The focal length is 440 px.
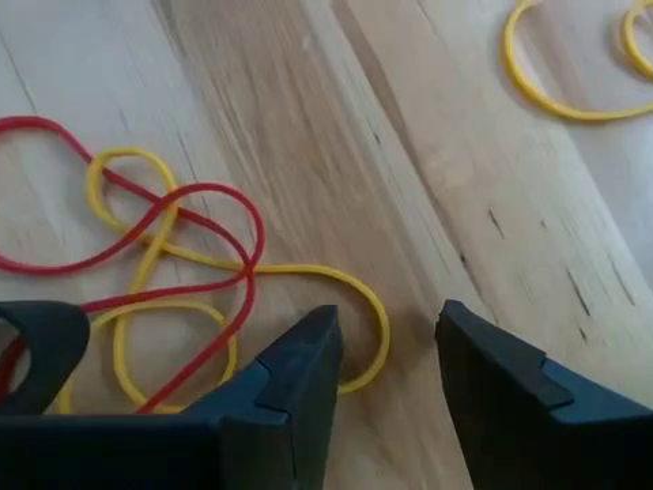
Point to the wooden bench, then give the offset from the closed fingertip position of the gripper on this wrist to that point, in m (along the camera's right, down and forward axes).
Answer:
(313, 123), offset (-0.020, -0.050, 0.007)

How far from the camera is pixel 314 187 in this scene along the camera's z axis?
4.48 inches

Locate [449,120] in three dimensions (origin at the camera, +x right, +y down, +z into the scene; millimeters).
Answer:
(34, -34, 119)

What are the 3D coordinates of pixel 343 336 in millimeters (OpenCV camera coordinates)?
(4, 23, 110)

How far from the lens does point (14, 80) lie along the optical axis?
11.1 cm

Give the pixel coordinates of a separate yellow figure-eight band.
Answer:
(642, 68)

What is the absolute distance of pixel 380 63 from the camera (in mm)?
119

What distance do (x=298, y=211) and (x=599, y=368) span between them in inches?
3.56

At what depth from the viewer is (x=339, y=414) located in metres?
0.108

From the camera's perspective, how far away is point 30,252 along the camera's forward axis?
0.106 metres

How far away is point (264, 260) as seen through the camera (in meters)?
0.110

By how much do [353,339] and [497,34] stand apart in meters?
0.095

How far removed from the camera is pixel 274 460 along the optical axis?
0.166 ft

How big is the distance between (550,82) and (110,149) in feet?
0.392

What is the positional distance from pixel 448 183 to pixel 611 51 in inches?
2.64

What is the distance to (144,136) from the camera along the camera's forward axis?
11.2cm
